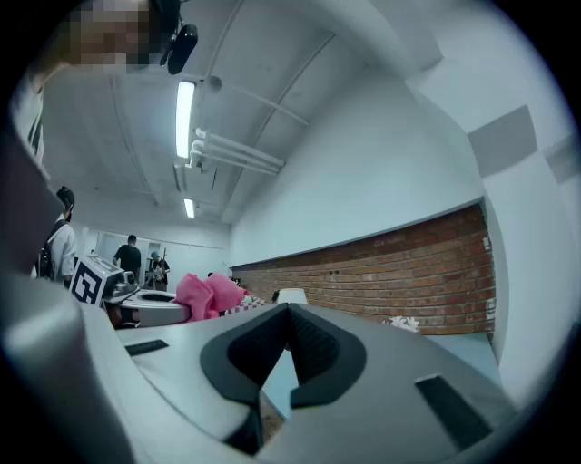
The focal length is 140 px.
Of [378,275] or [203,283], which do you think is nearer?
[203,283]

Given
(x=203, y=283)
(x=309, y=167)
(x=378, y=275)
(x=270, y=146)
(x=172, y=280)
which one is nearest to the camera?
(x=203, y=283)

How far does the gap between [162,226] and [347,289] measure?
5.078 m

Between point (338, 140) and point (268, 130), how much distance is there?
1084 mm

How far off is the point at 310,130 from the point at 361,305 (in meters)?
1.912

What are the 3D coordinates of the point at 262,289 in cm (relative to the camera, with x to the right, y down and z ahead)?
(-46.3, 103.4, 221.7)

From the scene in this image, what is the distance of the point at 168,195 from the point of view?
9.567ft

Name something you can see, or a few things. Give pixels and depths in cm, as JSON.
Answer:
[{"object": "cloth", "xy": [208, 294], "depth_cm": 16.1}]

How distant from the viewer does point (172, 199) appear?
3114 mm

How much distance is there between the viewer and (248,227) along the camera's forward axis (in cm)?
287.4

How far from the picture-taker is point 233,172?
2500 millimetres

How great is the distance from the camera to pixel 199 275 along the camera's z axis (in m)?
3.654

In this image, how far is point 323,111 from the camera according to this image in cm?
128.3

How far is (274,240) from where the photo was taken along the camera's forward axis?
5.930 feet

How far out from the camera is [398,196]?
65.1cm

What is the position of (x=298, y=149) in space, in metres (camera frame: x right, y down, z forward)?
(0.111, -1.058, 1.641)

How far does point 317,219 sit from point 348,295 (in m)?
0.687

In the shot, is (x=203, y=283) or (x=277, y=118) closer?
(x=203, y=283)
